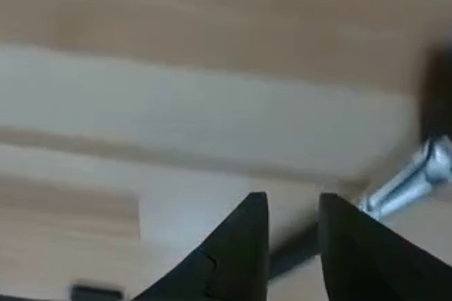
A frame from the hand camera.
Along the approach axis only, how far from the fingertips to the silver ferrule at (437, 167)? 55 millimeters along the approach axis.
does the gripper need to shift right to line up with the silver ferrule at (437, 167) Yes.
